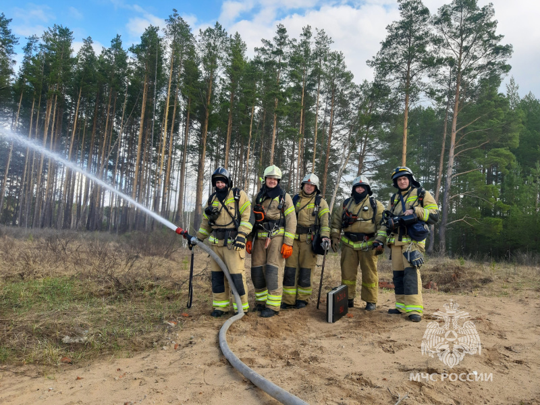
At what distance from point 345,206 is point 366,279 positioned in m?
1.40

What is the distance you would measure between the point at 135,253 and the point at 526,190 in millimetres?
22263

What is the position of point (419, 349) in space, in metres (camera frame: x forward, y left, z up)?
(3.63, -1.73, -1.71)

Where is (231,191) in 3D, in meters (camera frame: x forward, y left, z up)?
(5.44, 0.66, 0.19)

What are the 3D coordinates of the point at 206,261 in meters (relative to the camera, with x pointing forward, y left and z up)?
(11.52, 2.32, -2.17)

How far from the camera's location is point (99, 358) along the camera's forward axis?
12.1 ft

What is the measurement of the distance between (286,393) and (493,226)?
21.0m

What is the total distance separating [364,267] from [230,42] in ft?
67.5

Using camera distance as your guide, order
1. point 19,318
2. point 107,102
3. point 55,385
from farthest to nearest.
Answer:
point 107,102, point 19,318, point 55,385

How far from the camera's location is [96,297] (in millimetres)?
6008

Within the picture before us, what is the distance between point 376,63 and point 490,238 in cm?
1392

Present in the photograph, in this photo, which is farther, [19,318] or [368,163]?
[368,163]

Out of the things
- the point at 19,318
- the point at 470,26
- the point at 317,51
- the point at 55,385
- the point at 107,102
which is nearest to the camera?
the point at 55,385

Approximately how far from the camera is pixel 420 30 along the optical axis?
1711cm

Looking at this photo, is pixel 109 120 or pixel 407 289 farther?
pixel 109 120

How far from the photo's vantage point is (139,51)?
22.6 meters

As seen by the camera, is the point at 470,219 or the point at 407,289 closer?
the point at 407,289

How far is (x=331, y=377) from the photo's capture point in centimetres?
298

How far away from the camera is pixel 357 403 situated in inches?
98.1

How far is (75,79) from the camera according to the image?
24.9 m

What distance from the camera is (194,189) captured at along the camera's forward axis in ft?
107

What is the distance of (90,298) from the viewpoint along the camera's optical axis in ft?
19.3

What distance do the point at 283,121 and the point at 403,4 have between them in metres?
9.86
